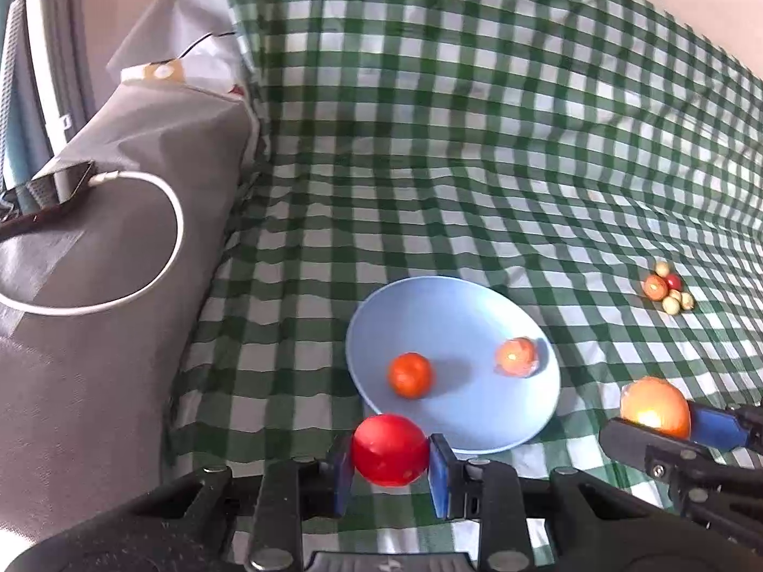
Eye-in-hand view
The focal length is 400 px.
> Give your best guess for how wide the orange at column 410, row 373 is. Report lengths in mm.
I'd put it at 36 mm.
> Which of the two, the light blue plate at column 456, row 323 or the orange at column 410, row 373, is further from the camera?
It would be the light blue plate.
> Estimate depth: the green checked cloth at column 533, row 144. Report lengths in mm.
Around 590 mm.
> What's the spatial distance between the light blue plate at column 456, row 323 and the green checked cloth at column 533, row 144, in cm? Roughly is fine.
Estimated: 42 cm.
